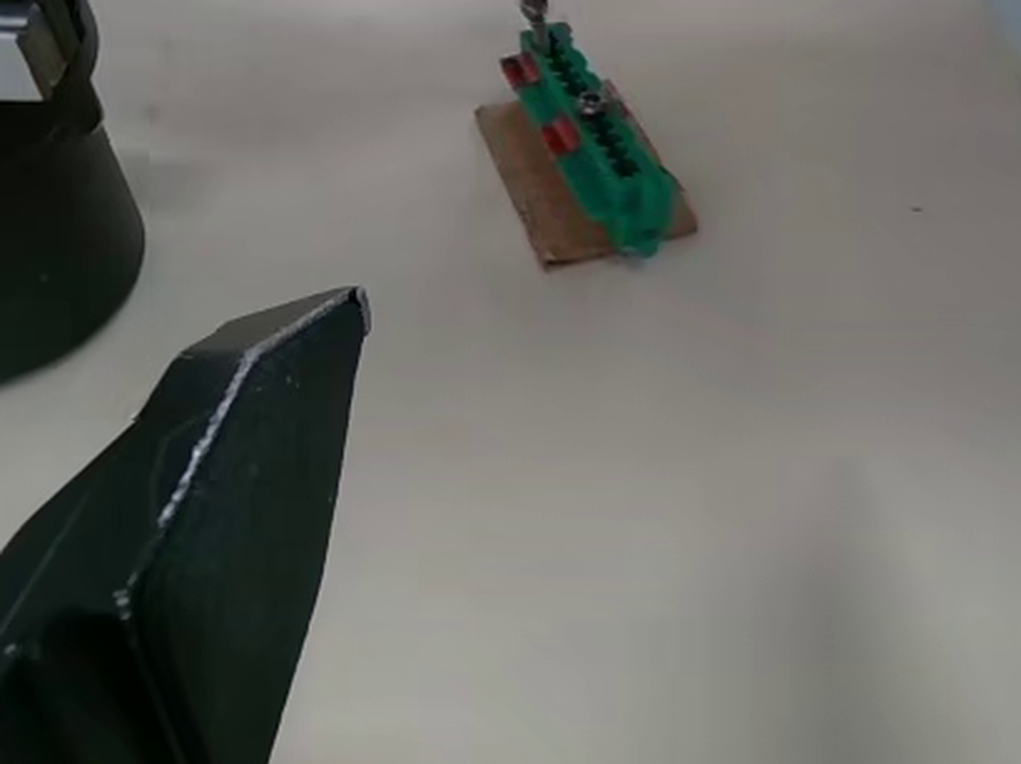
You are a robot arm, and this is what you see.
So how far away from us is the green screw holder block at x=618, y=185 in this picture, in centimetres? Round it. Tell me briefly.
Along the camera's viewing axis, the green screw holder block at x=618, y=185 is 16 centimetres out.
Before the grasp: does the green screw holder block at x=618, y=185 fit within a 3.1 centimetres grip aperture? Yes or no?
yes
